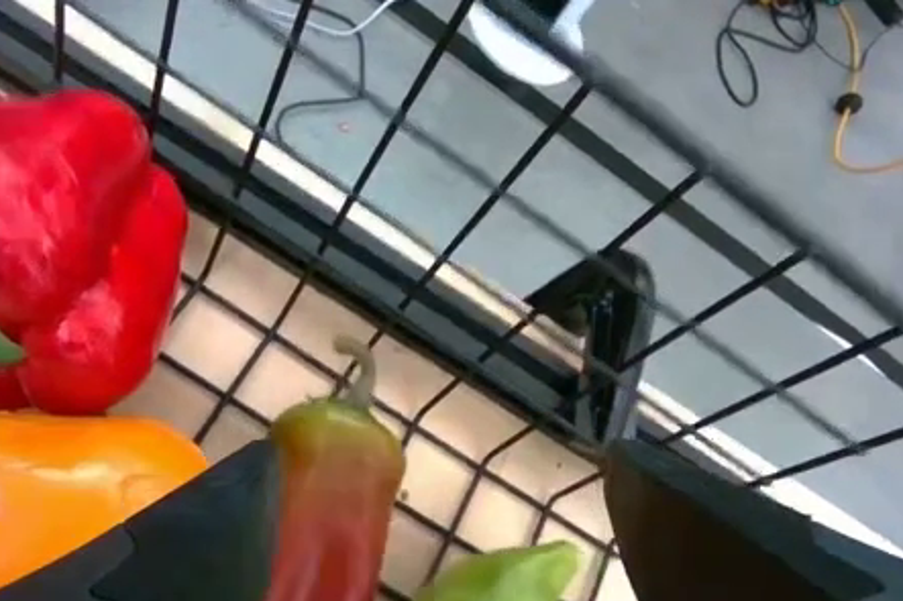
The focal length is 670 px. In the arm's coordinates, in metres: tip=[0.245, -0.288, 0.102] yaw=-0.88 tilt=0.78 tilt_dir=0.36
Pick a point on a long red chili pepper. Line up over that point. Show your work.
Long red chili pepper: pixel (327, 561)
Spot straight below the gripper: (355, 529)
Offset right in the image ≈ -0.008 m
Offset up in the image ≈ -0.008 m
Image right, in the arm's axes = (cos(yaw), sin(yaw)) = (cos(-0.88), sin(-0.88)) = (0.637, -0.771)
Image up, in the arm's axes = (-sin(yaw), cos(yaw)) = (0.771, 0.637)
Move = offset right * image right + offset up * image up = -0.008 * (0.637, -0.771) + (-0.008) * (0.771, 0.637) = (-0.011, 0.001) m
Goal = tip + move = (0.245, -0.288) + (-0.011, 0.001) = (0.234, -0.287) m
Distance to move = sqrt((-0.011)^2 + 0.001^2) = 0.011 m
Lined up before the move (within 0.02 m)? 0.011 < 0.02, so yes
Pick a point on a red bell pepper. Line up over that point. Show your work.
Red bell pepper: pixel (5, 214)
Spot straight below the gripper: (355, 529)
Offset right in the image ≈ -0.083 m
Offset up in the image ≈ 0.052 m
Image right, in the arm's axes = (cos(yaw), sin(yaw)) = (cos(-0.88), sin(-0.88)) = (0.637, -0.771)
Image up, in the arm's axes = (-sin(yaw), cos(yaw)) = (0.771, 0.637)
Move = offset right * image right + offset up * image up = -0.083 * (0.637, -0.771) + 0.052 * (0.771, 0.637) = (-0.013, 0.097) m
Goal = tip + move = (0.245, -0.288) + (-0.013, 0.097) = (0.232, -0.191) m
Distance to move = sqrt((-0.013)^2 + 0.097^2) = 0.098 m
Lined up before the move (within 0.02 m)? 0.098 >= 0.02, so no
